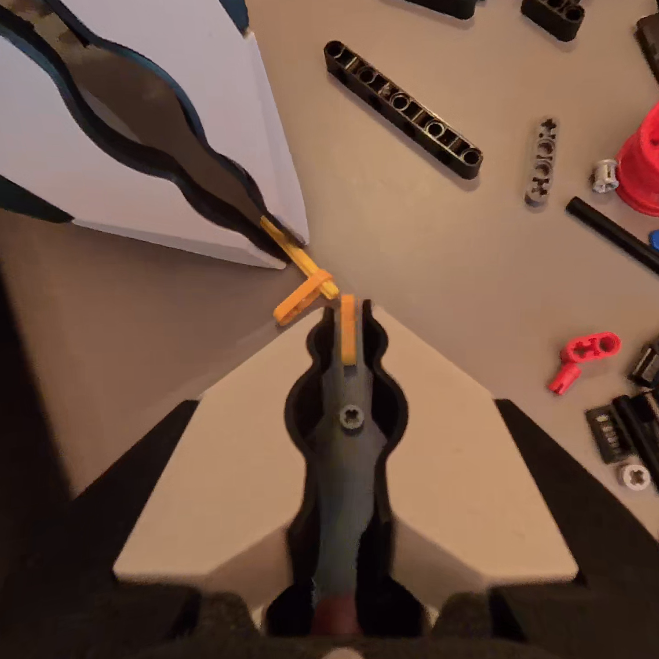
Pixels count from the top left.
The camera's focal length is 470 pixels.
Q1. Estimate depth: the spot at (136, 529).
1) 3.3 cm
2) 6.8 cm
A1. 2)

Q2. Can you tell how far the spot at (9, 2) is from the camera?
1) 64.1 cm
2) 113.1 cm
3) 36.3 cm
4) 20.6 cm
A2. 4)

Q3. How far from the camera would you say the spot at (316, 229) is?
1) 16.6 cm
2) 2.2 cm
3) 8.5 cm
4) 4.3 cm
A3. 1)

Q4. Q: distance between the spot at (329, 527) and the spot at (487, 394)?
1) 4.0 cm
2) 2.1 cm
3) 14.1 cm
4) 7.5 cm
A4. 4)

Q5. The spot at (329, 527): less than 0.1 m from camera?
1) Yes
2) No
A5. 2)

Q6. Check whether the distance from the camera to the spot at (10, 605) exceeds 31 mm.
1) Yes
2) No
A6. 1)

